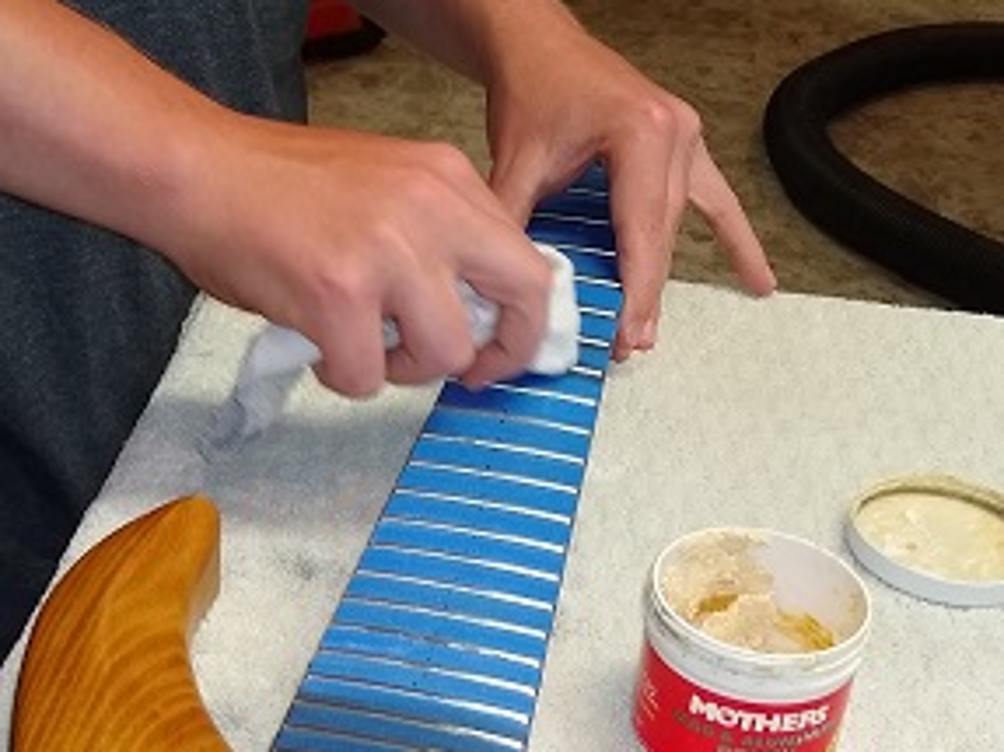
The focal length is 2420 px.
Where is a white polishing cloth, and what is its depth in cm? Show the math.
Position in the image: (302, 355)
Edge pixels: (232, 389), (578, 306)
Size in the image = sqrt((578 - 232)^2 + (389 - 306)^2) = 356 px
Actual size ≈ 13.9 cm
Depth = focal length * actual size / size in the image = 2420 * 13.9 / 356 = 94.5 cm
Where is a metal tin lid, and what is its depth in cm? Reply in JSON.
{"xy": [946, 540], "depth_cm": 96.9}
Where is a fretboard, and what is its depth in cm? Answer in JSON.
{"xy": [446, 645], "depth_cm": 85.2}
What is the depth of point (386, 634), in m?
0.857
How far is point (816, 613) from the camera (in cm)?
89.1
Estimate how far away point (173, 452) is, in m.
1.018
